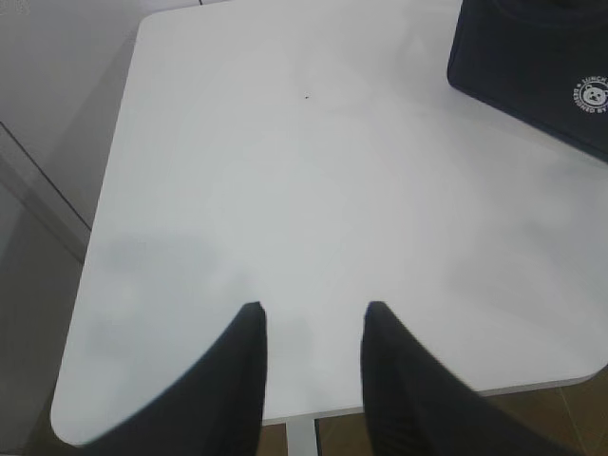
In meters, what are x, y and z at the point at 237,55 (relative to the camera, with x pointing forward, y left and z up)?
(0.546, 0.077, 0.183)

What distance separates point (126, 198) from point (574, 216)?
0.382 m

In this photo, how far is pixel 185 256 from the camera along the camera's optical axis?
0.387 meters

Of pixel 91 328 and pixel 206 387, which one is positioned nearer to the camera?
pixel 206 387

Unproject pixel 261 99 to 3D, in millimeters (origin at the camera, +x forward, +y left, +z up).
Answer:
(496, 45, 120)

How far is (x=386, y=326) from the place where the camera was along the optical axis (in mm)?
102

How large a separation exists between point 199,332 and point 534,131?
34.2cm

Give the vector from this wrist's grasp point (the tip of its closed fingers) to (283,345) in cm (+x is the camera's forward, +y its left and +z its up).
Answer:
(21.3, 1.7, -5.9)

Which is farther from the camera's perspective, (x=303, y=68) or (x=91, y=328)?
(x=303, y=68)

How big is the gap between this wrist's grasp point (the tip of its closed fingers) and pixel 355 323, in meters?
0.225

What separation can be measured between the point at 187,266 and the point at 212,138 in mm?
147

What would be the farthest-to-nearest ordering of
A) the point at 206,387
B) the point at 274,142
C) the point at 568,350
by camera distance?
the point at 274,142, the point at 568,350, the point at 206,387

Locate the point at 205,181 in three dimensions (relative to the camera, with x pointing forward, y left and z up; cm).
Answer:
(43.4, 9.1, 2.8)

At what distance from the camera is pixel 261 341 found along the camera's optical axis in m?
0.106

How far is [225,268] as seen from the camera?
0.376 metres

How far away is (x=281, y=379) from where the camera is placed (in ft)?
1.045

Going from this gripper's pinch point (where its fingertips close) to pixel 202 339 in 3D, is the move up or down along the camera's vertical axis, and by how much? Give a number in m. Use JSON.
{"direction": "down", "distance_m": 0.058}

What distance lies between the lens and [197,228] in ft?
1.322

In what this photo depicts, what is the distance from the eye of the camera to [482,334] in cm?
32.3

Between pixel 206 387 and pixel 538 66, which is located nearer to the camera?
pixel 206 387

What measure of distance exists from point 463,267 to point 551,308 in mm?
64

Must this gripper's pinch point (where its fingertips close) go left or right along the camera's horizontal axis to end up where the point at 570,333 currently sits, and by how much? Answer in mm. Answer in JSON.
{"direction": "right", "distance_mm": 178}

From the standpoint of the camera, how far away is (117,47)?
1.973 feet

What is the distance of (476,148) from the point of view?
1.401 ft

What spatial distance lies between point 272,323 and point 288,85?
0.273 m

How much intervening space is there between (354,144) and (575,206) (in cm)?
19.1

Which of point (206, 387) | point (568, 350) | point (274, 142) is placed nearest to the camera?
point (206, 387)
